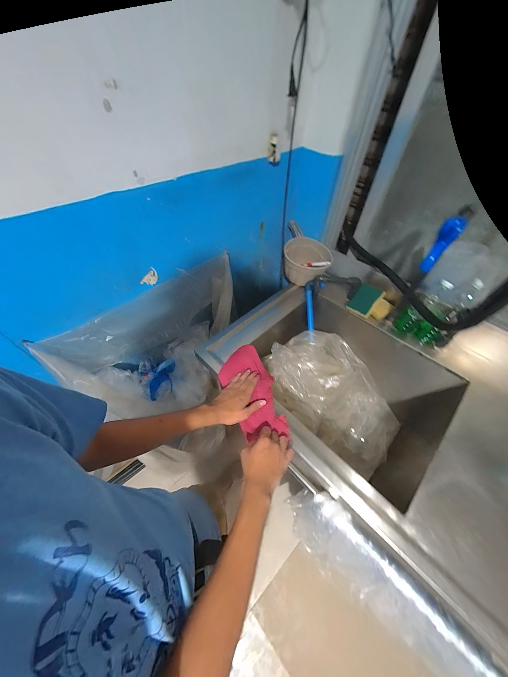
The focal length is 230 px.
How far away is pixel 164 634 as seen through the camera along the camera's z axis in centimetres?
24.7

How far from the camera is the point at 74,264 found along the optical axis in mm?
517

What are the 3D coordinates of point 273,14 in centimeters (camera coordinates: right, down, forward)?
(3.8, -62.7, 44.2)

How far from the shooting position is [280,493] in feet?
3.917

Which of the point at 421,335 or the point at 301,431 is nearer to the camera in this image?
the point at 301,431

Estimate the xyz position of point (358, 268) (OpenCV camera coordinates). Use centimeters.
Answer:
(36.6, -24.6, 79.9)

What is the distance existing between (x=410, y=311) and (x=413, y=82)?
1.883ft

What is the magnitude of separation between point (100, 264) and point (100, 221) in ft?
0.340

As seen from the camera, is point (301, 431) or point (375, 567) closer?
point (301, 431)

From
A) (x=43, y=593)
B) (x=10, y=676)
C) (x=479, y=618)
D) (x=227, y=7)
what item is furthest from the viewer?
(x=479, y=618)

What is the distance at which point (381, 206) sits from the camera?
2.583ft

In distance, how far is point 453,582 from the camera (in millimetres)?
395

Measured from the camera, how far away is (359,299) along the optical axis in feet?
2.531

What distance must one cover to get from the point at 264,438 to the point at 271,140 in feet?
2.581

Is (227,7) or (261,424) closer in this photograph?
(227,7)

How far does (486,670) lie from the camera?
0.511m

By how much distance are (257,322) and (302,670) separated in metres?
1.319

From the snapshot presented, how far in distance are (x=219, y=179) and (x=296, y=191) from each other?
302 millimetres

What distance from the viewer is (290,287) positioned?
854mm

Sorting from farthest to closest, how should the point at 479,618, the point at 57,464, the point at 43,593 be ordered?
the point at 479,618
the point at 57,464
the point at 43,593

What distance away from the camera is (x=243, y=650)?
0.869m

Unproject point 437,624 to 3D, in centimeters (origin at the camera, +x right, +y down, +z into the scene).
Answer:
(44.6, 69.6, 55.4)

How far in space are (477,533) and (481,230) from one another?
736 millimetres
